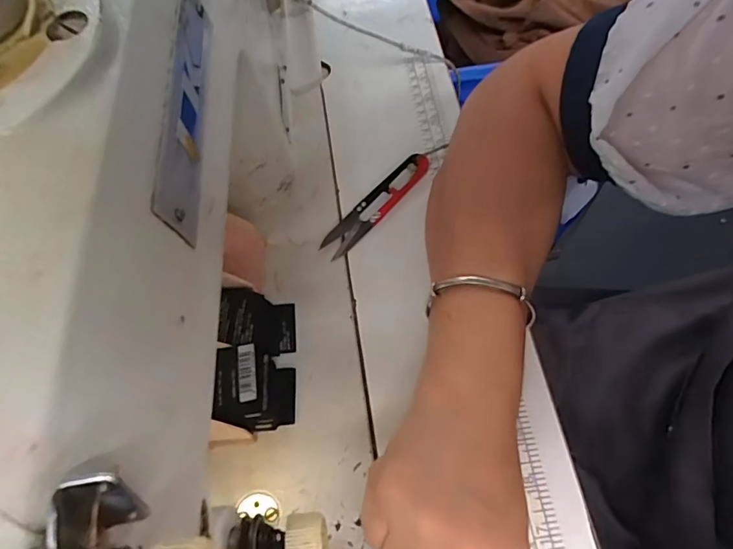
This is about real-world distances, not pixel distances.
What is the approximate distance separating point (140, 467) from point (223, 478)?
198 millimetres

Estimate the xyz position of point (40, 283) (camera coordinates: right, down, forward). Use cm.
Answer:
(-7.0, 0.2, 10.4)

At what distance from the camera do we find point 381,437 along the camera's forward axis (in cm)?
29.5

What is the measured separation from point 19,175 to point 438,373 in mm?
200

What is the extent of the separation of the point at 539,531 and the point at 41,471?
0.848ft

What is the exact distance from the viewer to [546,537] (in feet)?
0.869

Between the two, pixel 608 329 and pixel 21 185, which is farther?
pixel 608 329

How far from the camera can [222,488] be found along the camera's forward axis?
28.7 centimetres

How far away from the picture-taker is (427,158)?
0.372 m

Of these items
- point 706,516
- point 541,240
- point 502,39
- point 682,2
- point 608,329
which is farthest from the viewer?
point 502,39

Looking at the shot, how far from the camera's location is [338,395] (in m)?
0.306

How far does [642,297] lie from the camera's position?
1.632ft

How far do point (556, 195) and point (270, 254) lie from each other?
0.199 m

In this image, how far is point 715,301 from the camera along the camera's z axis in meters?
0.469

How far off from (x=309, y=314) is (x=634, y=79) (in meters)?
0.235

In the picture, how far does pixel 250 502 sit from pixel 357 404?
8.3 centimetres

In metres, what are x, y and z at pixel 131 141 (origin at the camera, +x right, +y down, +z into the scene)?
(-0.066, -0.037, 0.135)

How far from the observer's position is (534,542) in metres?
0.265

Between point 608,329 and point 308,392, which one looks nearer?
point 308,392

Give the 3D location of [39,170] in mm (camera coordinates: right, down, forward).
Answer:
(-78, -25, 115)

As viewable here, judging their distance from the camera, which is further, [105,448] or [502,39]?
[502,39]

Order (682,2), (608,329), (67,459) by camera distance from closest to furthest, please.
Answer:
(67,459) → (682,2) → (608,329)

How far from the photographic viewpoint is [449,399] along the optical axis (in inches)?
9.60
